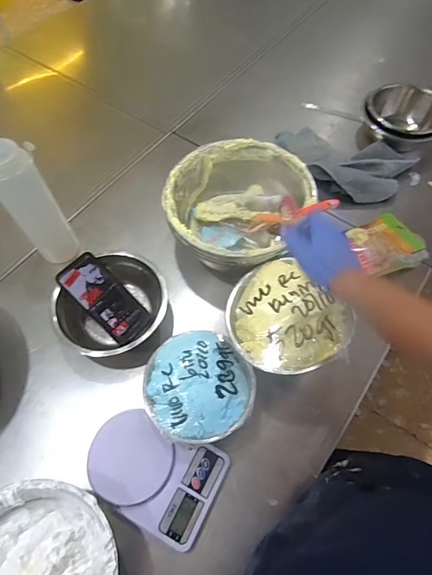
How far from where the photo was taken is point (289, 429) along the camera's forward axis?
62.1 cm

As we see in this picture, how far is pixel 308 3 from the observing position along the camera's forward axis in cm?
167.8

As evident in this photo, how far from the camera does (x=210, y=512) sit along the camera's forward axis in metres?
0.553

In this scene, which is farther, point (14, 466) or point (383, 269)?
point (383, 269)

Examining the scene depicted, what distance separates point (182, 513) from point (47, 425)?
0.254m

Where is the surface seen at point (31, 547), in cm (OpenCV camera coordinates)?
(-22.9, 32.4, 48.1)

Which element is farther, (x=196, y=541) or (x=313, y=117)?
(x=313, y=117)

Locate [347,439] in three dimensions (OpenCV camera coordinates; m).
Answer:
(0.434, 0.499, 1.252)

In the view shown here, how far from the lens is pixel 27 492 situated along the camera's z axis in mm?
503

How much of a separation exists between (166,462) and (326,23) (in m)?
1.588

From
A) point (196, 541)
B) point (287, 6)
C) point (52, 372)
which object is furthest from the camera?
point (287, 6)

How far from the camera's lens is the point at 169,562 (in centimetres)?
53.1

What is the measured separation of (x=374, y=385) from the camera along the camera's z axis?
52.91 inches

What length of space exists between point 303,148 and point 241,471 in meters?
0.688

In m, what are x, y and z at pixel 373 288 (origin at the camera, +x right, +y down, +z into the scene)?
(0.167, 0.001, 0.401)

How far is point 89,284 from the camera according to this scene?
0.678 meters

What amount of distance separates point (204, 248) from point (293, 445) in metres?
0.349

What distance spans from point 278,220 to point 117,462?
1.523 feet

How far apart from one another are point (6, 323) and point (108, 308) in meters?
0.195

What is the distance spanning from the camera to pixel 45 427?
61.6 cm

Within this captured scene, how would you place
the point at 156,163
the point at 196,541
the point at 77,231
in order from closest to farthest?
the point at 196,541 < the point at 77,231 < the point at 156,163

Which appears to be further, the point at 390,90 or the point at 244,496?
the point at 390,90

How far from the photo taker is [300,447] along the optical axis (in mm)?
609
